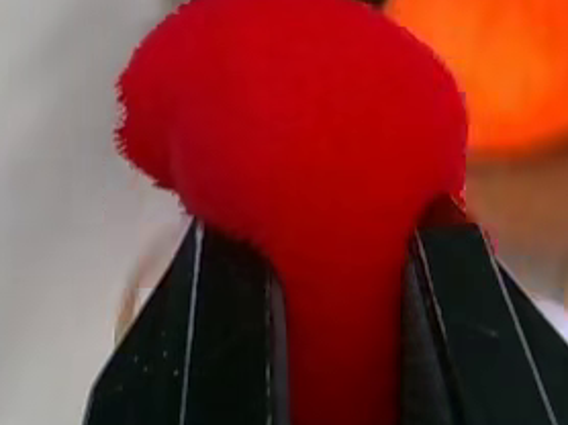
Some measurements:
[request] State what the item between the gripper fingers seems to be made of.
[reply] It seems to be made of soft, fuzzy fabric.
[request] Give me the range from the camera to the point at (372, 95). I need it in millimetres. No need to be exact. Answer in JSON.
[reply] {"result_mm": 75}
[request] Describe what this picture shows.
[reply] A close-up of a fuzzy red object between two dark gripper fingers, with a blurry orange object at the upper right and a pale grey surface on the left.
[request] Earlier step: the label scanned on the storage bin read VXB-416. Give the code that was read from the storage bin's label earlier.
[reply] VXB-416
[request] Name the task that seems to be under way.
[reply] Gripping a soft object
